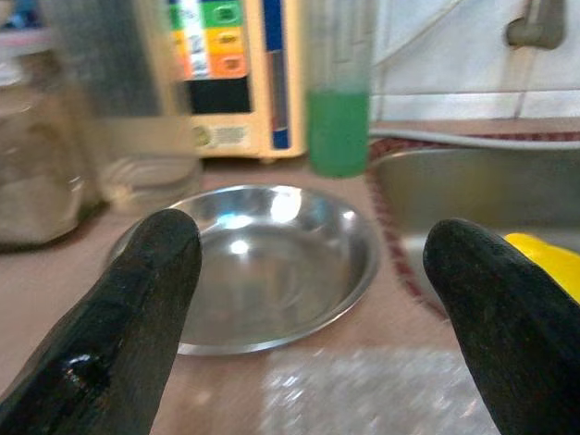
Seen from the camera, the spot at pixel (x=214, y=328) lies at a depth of 21.2 cm.
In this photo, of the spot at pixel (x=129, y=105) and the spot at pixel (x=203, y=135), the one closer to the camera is the spot at pixel (x=129, y=105).
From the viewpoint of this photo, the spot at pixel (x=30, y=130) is 24.5 cm away.
